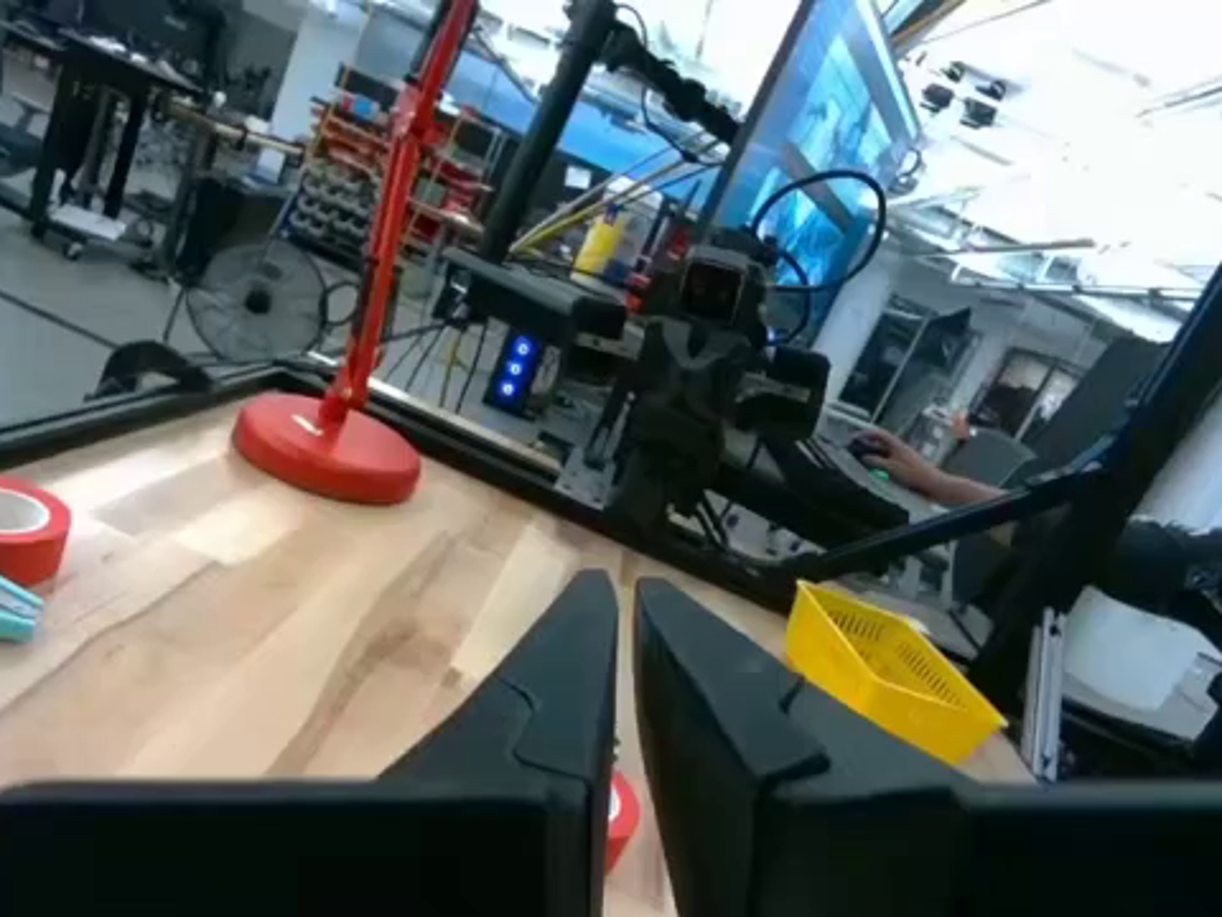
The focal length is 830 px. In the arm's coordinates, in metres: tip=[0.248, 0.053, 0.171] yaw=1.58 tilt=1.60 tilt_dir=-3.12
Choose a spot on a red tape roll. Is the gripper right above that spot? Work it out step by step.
Red tape roll: pixel (14, 513)
Going straight down, the gripper lands: below the picture
Error right in the picture ~ -0.213 m
Error up in the picture ~ 0.265 m
Picture right, in the arm's axes = (cos(yaw), sin(yaw)) = (cos(1.58), sin(1.58)) = (-0.009, 1.000)
Picture up, in the arm's axes = (-sin(yaw), cos(yaw)) = (-1.000, -0.009)
Move = error right * picture right + error up * picture up = -0.213 * (-0.009, 1.000) + 0.265 * (-1.000, -0.009) = (-0.263, -0.215) m
Goal = tip + move = (0.248, 0.053) + (-0.263, -0.215) = (-0.015, -0.162) m
Distance to move = sqrt((-0.263)**2 + (-0.215)**2) = 0.340 m
Lined up (within 0.02 m)? 0.340 >= 0.02, so no
